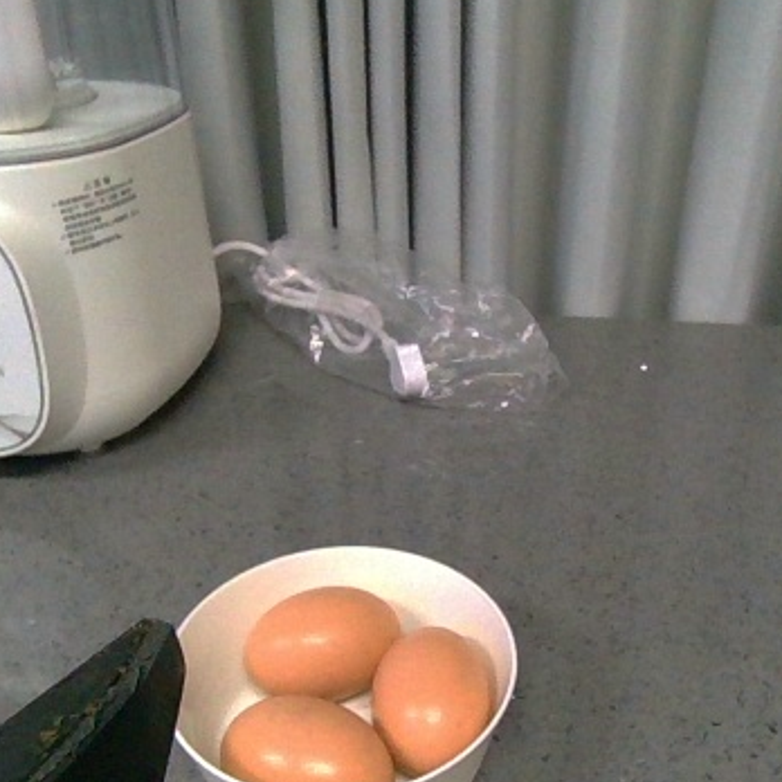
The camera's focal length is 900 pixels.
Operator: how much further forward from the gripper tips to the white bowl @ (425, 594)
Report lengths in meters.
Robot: 0.197
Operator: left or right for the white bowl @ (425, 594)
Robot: left
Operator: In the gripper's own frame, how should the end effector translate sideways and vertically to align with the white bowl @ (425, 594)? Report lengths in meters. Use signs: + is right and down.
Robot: [-0.020, 0.153]
